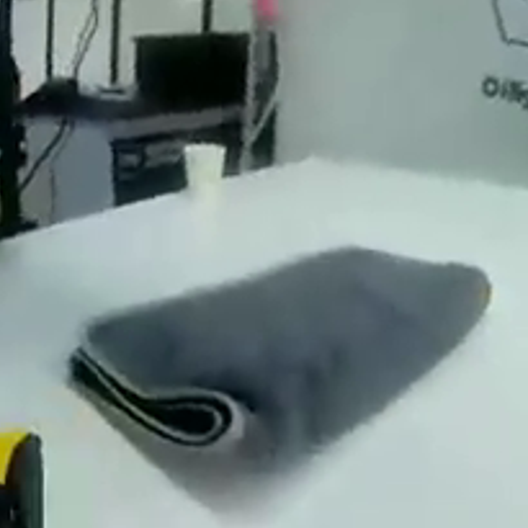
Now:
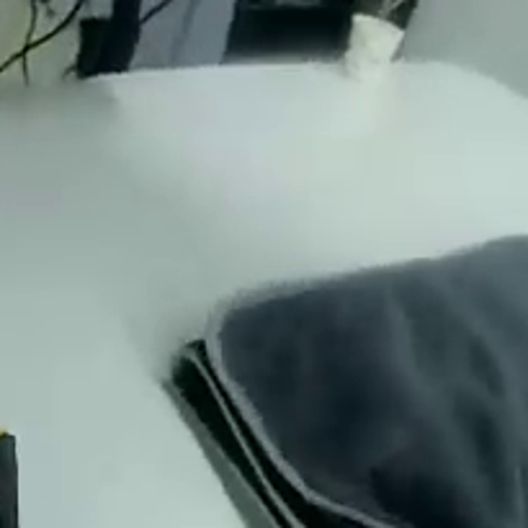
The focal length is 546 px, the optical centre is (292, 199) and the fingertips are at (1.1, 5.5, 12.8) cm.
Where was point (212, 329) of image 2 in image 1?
[83, 337]
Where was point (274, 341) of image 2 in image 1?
[125, 333]
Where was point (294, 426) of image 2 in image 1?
[141, 367]
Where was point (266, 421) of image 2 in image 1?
[121, 369]
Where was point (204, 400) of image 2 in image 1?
[87, 375]
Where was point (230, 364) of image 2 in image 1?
[98, 350]
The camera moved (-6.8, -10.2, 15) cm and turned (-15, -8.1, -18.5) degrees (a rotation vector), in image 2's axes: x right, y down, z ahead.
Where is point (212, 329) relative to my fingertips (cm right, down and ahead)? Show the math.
Match in image 1: (83, 337)
Lens distortion: significant, but it mostly cancels in the depth
With the camera's turn undone = (83, 337) rotated by (15, 8.1, 18.5) degrees = (161, 134)
Parallax in y = 134 − 329 = -195 px
Pixels from centre = 134 − 199 = -65 px
Depth = (focal length × move down − pixels from centre × move ahead) / parallax = (546 × (-10.2) − (-65) × 15) / (-195) = (-5569.2 − (-975)) / (-195) = -4594.2 / (-195) = 23.6 cm
Right of the camera ≈ -3.6 cm
Down from the camera ≈ 5.8 cm
Offset = (right, down, depth) − fingertips = (-3.6, 5.8, 23.6) − (1.1, 5.5, 12.8) = (-4.7, 0.3, 10.8) cm
Between the fingers? no
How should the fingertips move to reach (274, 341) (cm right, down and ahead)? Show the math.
Match in image 1: (125, 333)
Lens distortion: significant, but it mostly cancels in the depth
With the camera's turn undone = (125, 333) rotated by (15, 8.1, 18.5) degrees = (198, 143)
Parallax in y = 143 − 341 = -198 px
Pixels from centre = 143 − 199 = -56 px
Depth = (focal length × move down − pixels from centre × move ahead) / parallax = (546 × (-10.2) − (-56) × 15) / (-198) = (-5569.2 − (-840)) / (-198) = -4729.2 / (-198) = 23.9 cm
Right of the camera ≈ -0.8 cm
Down from the camera ≈ 6.4 cm
Offset = (right, down, depth) − fingertips = (-0.8, 6.4, 23.9) − (1.1, 5.5, 12.8) = (-1.9, 0.9, 11.1) cm
Between the fingers? no
